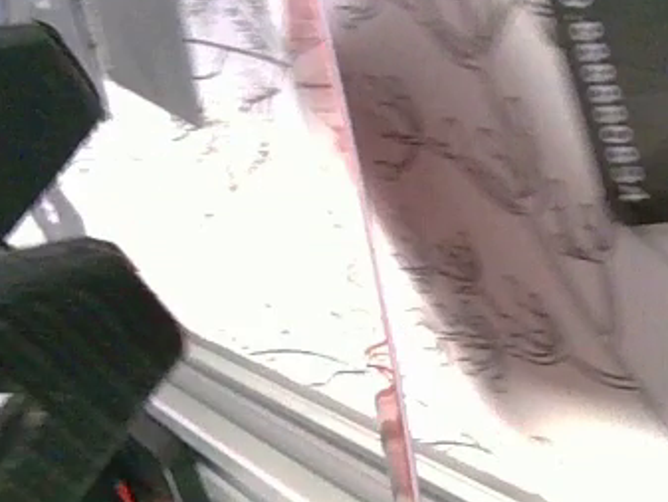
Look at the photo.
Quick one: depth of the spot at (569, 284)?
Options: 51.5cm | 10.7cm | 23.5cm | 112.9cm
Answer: 10.7cm
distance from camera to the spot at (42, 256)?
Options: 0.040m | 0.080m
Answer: 0.080m
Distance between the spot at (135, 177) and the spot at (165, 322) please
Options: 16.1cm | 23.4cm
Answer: 16.1cm
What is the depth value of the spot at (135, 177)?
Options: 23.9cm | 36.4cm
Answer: 23.9cm
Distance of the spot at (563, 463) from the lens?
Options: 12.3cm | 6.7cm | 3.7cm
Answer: 12.3cm
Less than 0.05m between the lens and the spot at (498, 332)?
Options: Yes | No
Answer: No
